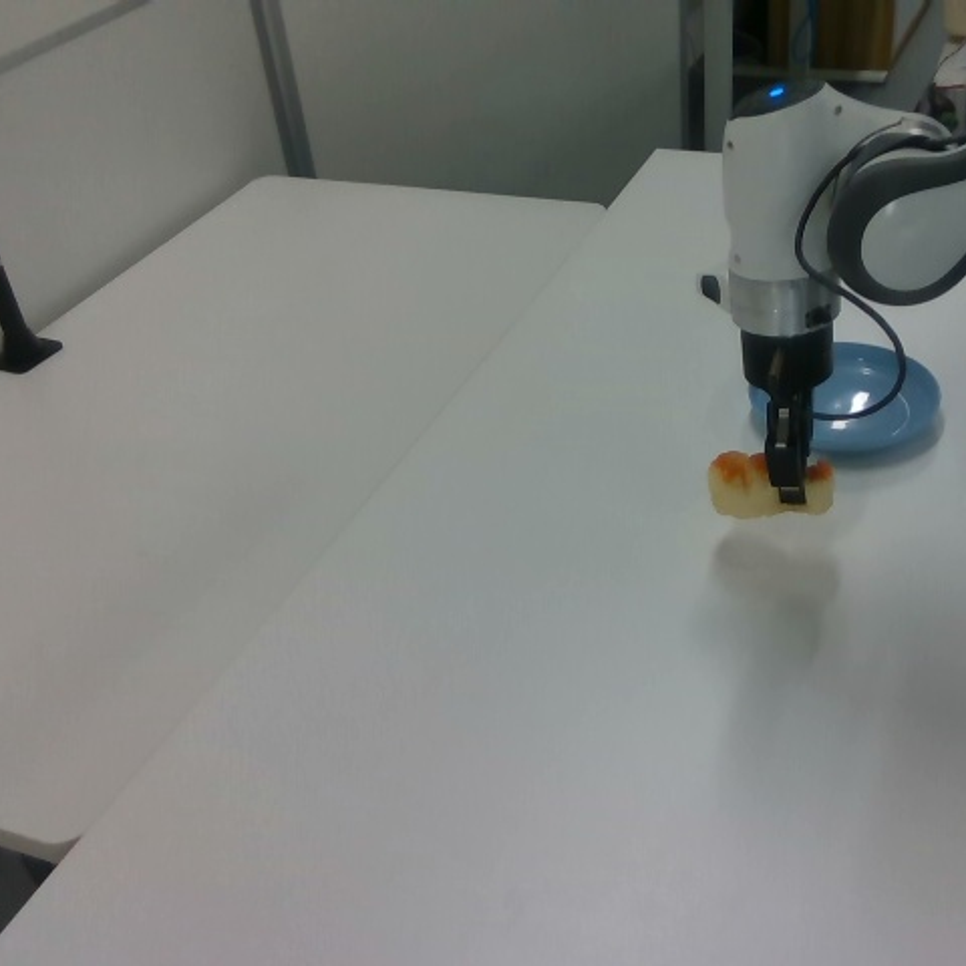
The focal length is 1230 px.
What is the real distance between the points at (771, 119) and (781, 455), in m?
0.267
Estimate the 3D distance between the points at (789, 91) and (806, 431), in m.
0.280
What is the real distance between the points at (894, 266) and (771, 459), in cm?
22.9
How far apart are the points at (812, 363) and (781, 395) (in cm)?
3.5
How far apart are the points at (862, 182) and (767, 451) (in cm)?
24.7
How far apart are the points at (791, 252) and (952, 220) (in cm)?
14.4
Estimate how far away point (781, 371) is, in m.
0.976
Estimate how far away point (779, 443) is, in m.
0.989
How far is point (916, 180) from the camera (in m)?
0.800
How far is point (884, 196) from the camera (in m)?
0.804
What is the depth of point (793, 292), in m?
0.931
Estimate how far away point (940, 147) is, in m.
0.852
